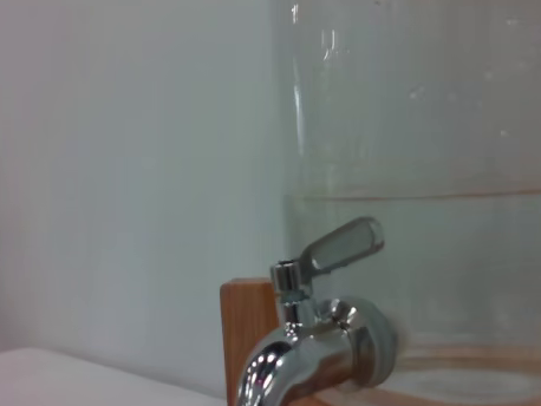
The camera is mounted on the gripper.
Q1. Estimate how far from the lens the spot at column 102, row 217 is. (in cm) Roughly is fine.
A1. 71

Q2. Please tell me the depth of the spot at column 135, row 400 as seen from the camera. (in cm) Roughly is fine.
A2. 63

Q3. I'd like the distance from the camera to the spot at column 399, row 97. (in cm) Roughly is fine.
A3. 24

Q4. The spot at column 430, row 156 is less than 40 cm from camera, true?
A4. Yes

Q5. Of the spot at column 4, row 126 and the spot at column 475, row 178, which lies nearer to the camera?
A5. spot at column 475, row 178

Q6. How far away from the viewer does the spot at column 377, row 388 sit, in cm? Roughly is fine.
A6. 25

